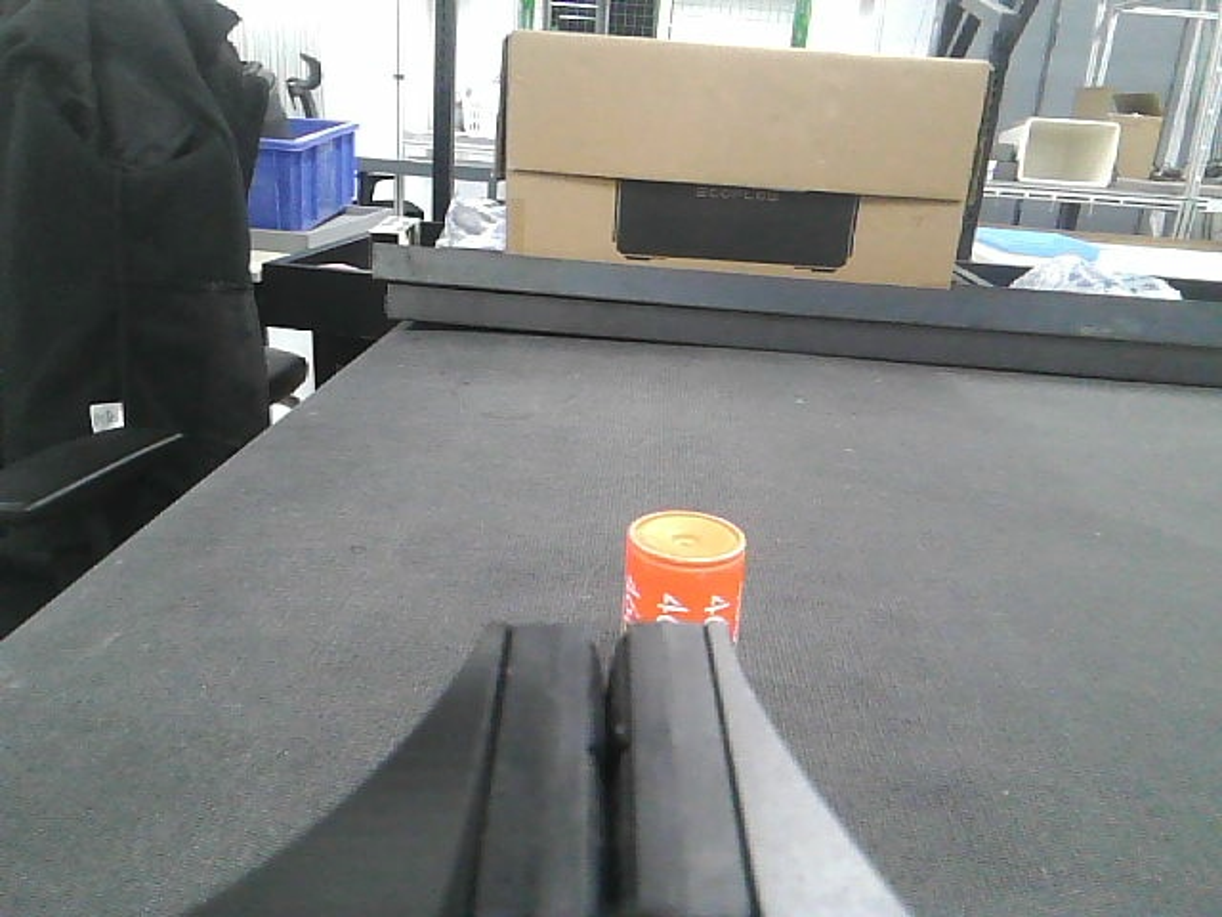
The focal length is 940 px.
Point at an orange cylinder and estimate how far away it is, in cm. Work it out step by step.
Location: (684, 577)
Edges: (624, 565), (744, 578)
Apparent size = sqrt((744 - 624)**2 + (578 - 565)**2) = 121 px
Physical size ~ 4.4 cm
Distance from the camera = focal length * physical size / apparent size = 940 * 4.4 / 121 = 34.2 cm
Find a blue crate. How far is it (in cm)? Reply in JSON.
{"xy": [300, 174], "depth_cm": 151.0}
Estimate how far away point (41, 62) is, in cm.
87.8
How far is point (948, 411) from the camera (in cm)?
80.6
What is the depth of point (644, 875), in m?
0.071
